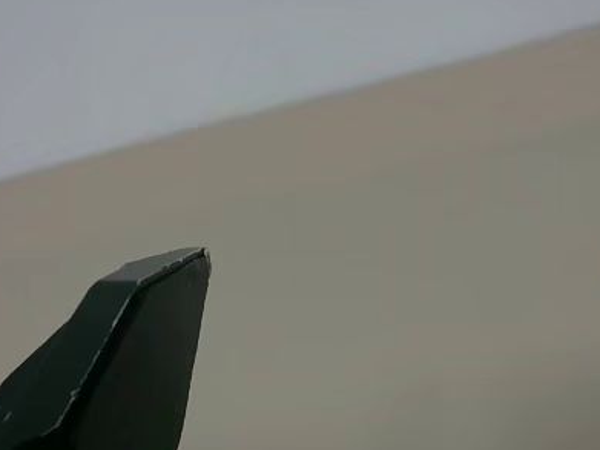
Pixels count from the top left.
So how far away from us is point 145,17 in this picture? Answer: 60 cm
Point 98,137 and point 98,355: which of them is farther from the lens? Answer: Point 98,137
Between point 355,36 and point 92,432, what's closest to the camera? Answer: Point 92,432
Tell me how far into the scene point 344,17 sits, measured from the camera. Answer: 60 cm
Using depth, how far is point 98,355 from point 98,137? Answer: 65 cm
Is point 184,340 less than 20 cm out from the lens? Answer: Yes
How far is point 344,17 away from point 92,432? Answer: 58 cm
